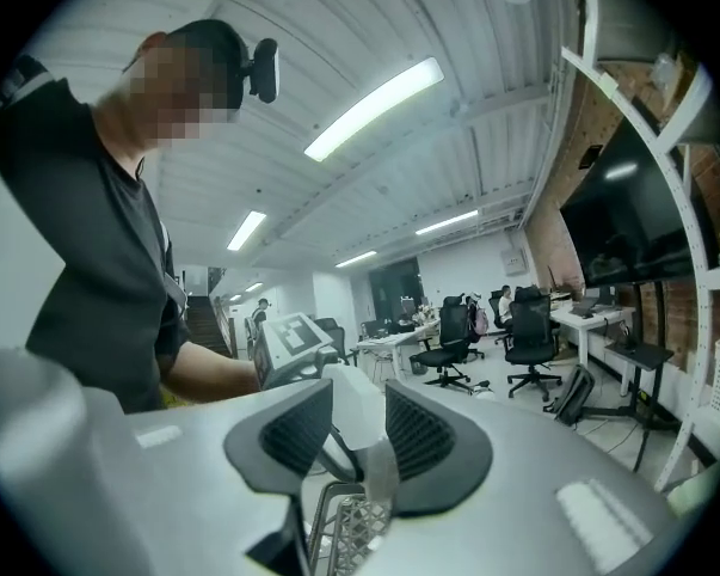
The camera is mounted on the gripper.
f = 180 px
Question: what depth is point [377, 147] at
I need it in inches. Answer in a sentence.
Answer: From where the picture was taken, point [377, 147] is about 67.4 in away.

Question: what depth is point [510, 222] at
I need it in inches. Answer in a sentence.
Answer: From where the picture was taken, point [510, 222] is about 129.2 in away.

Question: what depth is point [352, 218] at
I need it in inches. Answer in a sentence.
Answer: From where the picture was taken, point [352, 218] is about 125.1 in away.

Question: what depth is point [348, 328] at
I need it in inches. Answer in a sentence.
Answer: From where the picture was taken, point [348, 328] is about 181.4 in away.

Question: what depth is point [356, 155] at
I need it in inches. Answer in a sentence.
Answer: From where the picture was taken, point [356, 155] is about 71.2 in away.

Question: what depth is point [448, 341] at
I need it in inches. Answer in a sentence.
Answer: From where the picture was taken, point [448, 341] is about 83.2 in away.

